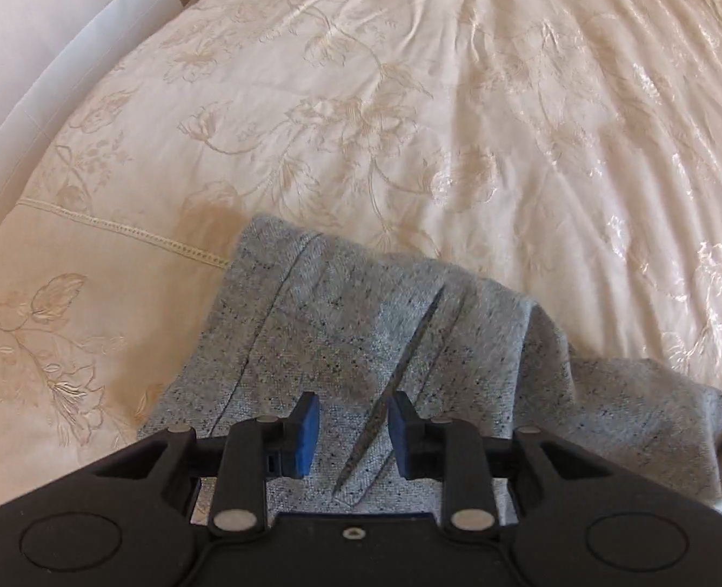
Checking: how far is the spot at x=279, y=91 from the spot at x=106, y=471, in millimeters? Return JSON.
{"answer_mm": 295}
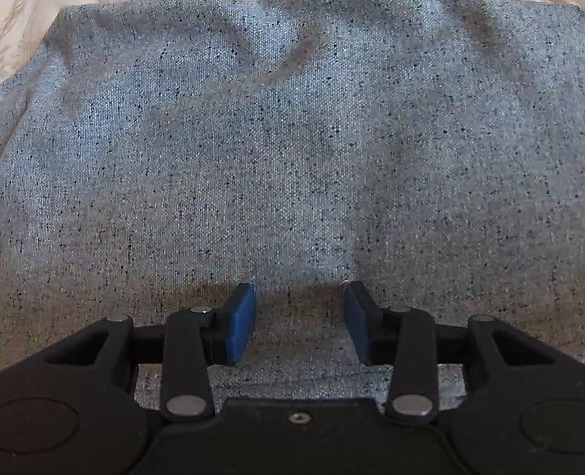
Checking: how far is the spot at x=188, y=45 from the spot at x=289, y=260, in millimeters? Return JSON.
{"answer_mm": 119}
